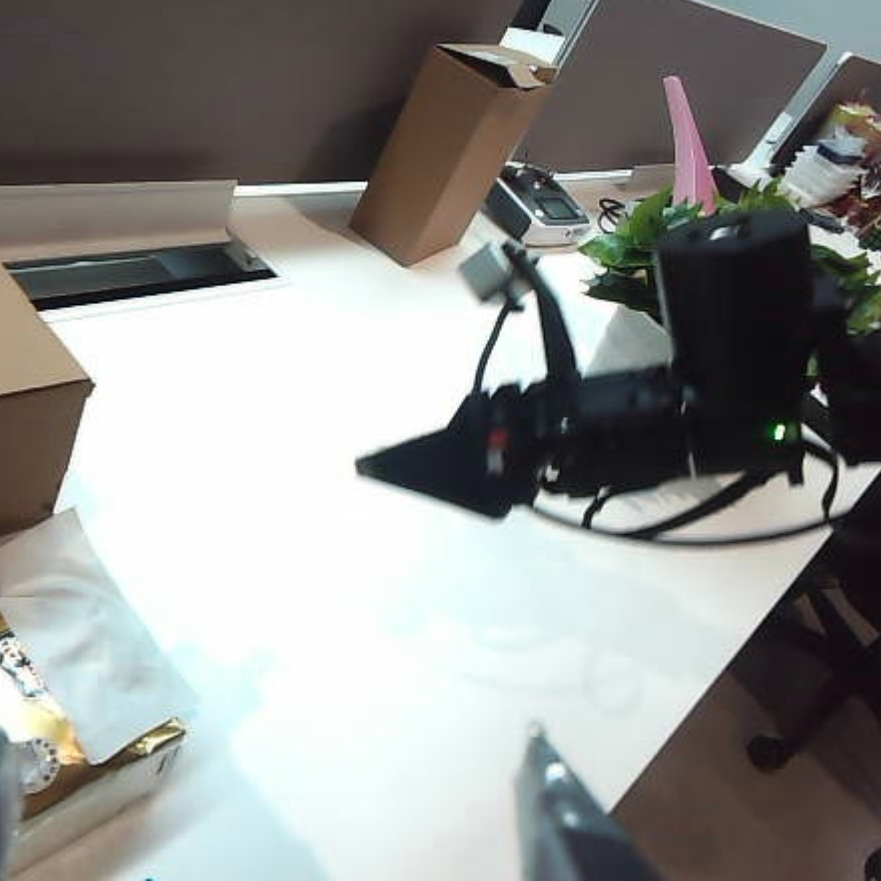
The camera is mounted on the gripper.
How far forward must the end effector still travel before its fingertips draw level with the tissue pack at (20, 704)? About 23.5 cm, forward only.
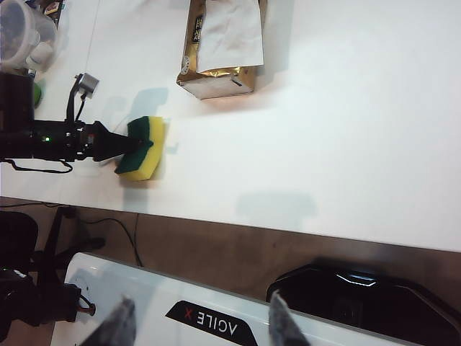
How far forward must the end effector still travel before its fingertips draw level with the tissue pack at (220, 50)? About 36.6 cm, forward only.
